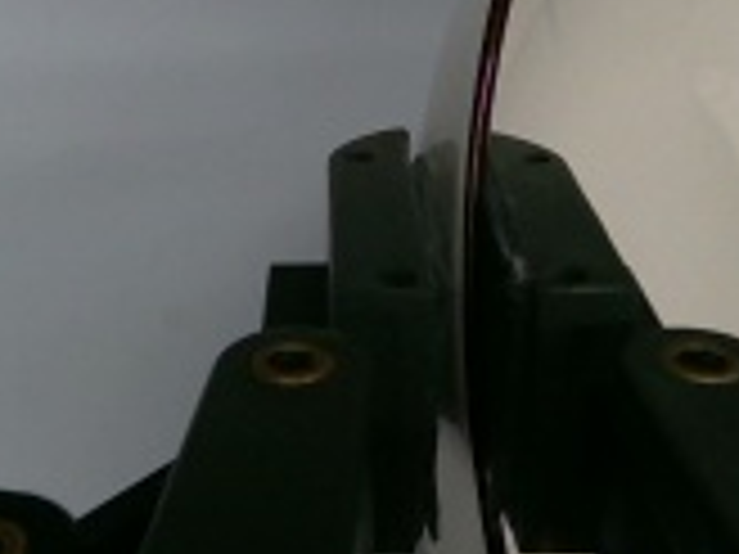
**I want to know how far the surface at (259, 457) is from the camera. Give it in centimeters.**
about 6.5 centimeters

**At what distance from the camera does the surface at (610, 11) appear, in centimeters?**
about 17.4 centimeters

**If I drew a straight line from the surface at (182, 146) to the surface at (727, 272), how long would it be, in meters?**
about 0.110 meters

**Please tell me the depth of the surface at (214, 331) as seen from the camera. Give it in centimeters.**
about 17.0 centimeters

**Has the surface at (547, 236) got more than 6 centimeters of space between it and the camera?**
yes

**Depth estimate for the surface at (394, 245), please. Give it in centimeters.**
about 9.1 centimeters

